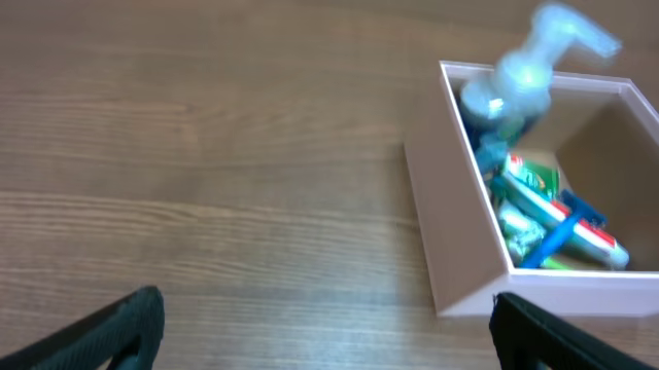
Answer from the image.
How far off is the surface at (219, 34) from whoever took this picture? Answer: 43.8 cm
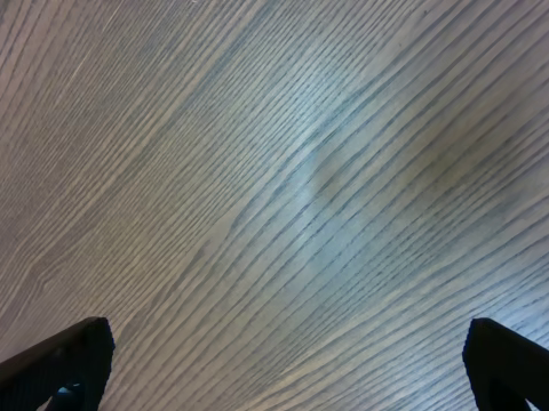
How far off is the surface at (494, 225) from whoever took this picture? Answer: 23.8 cm
